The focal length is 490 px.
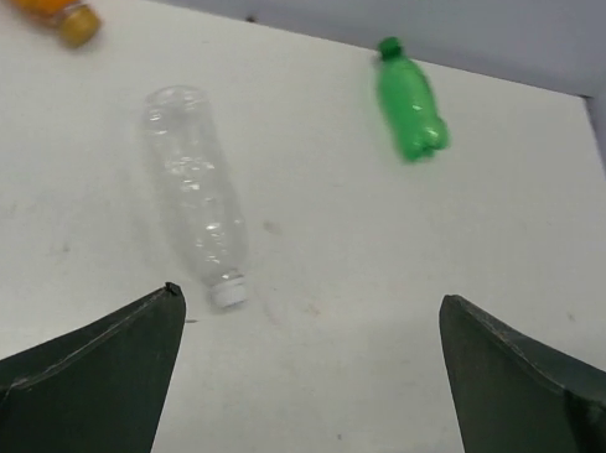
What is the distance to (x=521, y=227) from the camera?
672 millimetres

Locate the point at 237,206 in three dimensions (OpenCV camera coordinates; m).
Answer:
(-0.067, -0.021, 0.508)

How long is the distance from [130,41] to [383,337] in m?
0.413

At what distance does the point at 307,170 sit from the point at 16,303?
31.3 centimetres

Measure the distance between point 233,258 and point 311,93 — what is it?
237 mm

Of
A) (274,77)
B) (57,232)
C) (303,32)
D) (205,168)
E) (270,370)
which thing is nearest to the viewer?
(57,232)

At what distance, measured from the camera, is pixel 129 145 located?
19.10 inches

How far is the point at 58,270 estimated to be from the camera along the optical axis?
42.3cm

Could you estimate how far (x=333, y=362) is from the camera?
49.5 cm

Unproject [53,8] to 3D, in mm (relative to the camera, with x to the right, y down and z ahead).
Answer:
(-225, -197, 455)

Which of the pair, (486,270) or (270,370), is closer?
(270,370)

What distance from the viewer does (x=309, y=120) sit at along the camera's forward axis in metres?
0.583

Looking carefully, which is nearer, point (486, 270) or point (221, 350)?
point (221, 350)

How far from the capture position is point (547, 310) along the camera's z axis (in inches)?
25.23

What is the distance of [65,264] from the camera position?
0.427m

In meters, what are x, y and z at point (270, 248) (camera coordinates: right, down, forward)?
(-0.033, 0.023, 0.509)

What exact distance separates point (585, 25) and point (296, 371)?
0.632 metres

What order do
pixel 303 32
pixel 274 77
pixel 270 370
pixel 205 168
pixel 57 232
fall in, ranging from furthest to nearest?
pixel 303 32 → pixel 274 77 → pixel 205 168 → pixel 270 370 → pixel 57 232

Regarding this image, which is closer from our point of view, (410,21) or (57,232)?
(57,232)

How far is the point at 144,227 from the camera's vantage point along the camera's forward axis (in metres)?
0.464

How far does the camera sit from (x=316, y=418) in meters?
0.468

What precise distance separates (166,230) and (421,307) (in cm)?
29.7

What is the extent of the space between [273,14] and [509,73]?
1.336 ft
